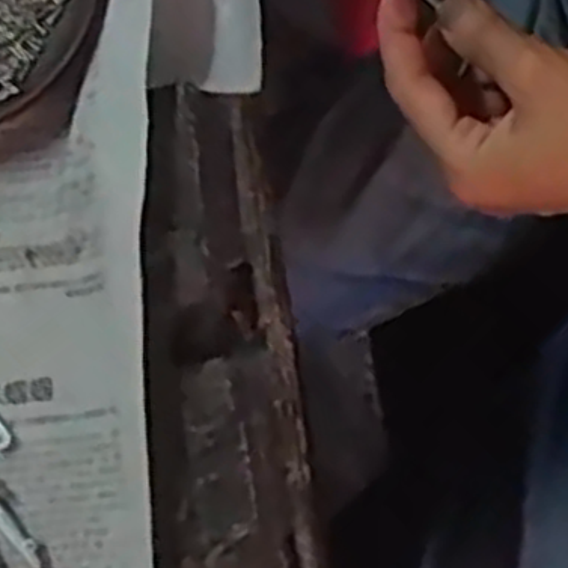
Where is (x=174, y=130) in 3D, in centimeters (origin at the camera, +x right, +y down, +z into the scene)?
(-3.7, -5.3, 36.8)

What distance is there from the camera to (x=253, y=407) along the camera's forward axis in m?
0.360

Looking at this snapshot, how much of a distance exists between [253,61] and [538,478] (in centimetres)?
21.4

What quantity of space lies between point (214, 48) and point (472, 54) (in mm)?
96

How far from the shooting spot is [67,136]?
381mm

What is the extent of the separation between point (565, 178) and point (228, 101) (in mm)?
124

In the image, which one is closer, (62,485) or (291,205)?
(62,485)

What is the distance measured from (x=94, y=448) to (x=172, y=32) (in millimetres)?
148

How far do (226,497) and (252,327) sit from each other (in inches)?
2.36

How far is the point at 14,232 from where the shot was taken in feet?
1.255

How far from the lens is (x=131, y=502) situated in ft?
1.167

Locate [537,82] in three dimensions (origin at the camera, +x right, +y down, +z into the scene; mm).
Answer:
(85, -68, 347)

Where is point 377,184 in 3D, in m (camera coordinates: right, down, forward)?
(0.040, -0.043, 0.453)

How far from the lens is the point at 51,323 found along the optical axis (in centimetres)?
37.5

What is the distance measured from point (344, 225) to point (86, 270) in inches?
4.88

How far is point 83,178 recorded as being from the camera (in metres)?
0.374

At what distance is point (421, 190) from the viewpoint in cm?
45.5

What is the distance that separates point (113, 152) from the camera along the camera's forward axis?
37.0 centimetres

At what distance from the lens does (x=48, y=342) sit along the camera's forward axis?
14.75 inches
